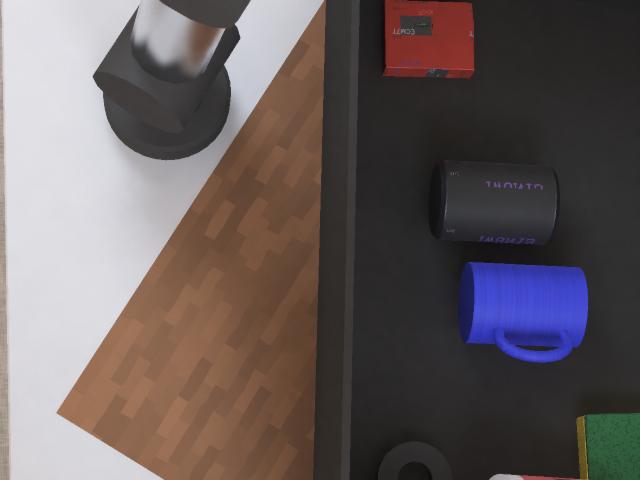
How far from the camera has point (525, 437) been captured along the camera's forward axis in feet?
4.33

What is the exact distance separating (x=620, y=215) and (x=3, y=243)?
1.17 meters

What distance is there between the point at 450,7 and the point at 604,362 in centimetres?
37.1

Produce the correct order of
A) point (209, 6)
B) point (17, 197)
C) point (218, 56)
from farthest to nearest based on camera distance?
point (17, 197) → point (218, 56) → point (209, 6)

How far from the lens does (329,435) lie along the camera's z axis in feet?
3.85

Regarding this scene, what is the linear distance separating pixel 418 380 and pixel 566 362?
143mm

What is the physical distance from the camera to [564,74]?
4.614ft

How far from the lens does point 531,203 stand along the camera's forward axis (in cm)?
129.6

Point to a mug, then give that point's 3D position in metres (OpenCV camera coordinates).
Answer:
(523, 308), at (0.182, 0.061, 1.274)

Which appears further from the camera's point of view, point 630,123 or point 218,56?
point 630,123

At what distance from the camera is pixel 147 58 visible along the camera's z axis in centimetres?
115.9

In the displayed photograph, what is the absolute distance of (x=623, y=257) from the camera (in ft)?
4.50

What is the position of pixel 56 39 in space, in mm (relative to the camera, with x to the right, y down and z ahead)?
(-252, -192, 1364)

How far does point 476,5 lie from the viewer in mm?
1413

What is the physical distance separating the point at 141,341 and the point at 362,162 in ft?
0.89

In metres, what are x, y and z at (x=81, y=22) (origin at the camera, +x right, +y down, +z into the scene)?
(-0.229, -0.209, 1.370)

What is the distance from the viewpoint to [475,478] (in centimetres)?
130.8

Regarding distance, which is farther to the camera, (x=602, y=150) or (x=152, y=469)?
(x=602, y=150)
